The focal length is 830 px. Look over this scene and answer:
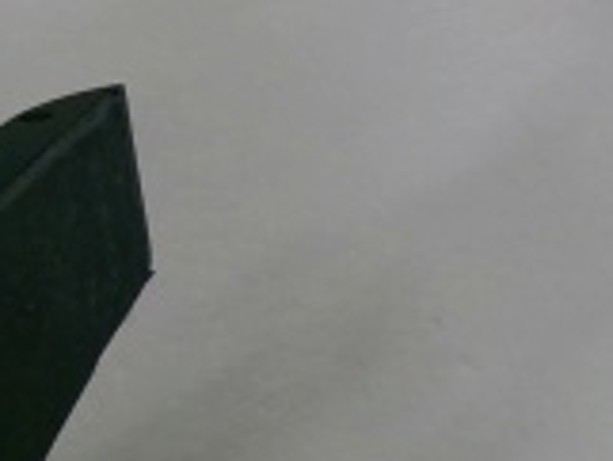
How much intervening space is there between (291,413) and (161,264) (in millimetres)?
36

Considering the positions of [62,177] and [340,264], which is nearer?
[62,177]

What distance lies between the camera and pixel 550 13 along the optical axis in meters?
0.180

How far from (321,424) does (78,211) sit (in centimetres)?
7.1

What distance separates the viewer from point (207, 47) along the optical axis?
6.93 inches

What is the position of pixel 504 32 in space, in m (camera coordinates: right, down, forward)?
(0.044, -0.044, 0.178)

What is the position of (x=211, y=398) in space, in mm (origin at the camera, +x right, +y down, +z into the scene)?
(-16, 28, 149)

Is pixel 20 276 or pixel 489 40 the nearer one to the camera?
pixel 20 276

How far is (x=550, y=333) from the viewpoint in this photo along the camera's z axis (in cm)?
15.3

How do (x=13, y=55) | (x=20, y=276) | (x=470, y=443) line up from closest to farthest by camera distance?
(x=20, y=276) → (x=470, y=443) → (x=13, y=55)

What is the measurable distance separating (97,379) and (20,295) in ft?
0.236

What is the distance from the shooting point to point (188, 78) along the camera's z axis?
0.173m

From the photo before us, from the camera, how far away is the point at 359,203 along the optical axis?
16.3cm

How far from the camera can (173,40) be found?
6.95 inches

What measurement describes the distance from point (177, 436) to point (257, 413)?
0.014 meters

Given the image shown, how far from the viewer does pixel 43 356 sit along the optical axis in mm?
85

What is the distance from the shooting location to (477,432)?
146 millimetres

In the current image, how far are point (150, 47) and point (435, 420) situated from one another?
0.095 m

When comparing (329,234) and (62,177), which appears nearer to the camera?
(62,177)

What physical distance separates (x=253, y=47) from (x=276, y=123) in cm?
1.9

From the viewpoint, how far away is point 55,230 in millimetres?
87

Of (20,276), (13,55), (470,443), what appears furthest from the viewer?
(13,55)

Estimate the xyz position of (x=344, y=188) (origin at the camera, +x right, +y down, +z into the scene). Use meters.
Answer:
(0.008, -0.008, 0.164)
